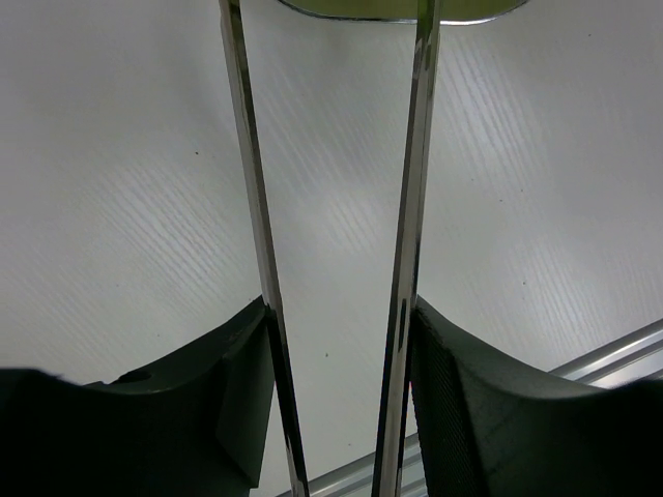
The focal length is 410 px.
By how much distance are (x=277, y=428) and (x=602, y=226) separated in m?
0.25

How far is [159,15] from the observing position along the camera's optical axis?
0.17m

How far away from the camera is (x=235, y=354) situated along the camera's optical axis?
0.293 feet

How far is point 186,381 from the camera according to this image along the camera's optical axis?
6.9 centimetres

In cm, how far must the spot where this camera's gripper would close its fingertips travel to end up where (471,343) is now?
6.2

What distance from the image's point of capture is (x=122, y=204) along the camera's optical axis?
209 mm

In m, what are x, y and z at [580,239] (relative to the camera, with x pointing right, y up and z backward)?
(0.149, 0.006, -0.246)

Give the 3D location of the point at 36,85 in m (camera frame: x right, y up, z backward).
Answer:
(-0.137, 0.075, -0.182)

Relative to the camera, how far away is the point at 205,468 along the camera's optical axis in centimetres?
7.1

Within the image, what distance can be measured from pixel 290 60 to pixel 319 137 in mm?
38

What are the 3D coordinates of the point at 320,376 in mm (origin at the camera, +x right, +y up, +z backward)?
(-11, -86, -273)

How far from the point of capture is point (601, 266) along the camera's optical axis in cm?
25.6

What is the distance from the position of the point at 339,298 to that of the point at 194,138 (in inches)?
4.78

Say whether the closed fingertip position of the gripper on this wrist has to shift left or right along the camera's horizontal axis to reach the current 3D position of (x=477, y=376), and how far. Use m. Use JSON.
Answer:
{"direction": "right", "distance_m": 0.024}

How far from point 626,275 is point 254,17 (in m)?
0.27

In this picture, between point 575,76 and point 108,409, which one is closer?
point 108,409

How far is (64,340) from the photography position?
0.24m

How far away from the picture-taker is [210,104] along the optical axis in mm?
193

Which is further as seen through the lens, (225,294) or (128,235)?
(225,294)

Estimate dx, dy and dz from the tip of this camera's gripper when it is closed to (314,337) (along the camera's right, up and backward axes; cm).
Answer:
(-1.5, -3.7, -10.9)

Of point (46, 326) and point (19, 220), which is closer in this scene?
point (19, 220)

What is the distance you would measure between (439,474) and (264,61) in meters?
0.18

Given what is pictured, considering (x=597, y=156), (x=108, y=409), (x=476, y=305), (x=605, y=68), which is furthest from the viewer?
(x=476, y=305)

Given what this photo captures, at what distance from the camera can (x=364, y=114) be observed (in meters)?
0.20

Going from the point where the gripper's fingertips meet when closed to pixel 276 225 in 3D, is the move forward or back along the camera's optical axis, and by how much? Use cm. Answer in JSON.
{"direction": "forward", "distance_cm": 7.4}

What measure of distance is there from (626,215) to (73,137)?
0.31 metres

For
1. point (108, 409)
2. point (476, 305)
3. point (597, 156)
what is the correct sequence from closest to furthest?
1. point (108, 409)
2. point (597, 156)
3. point (476, 305)
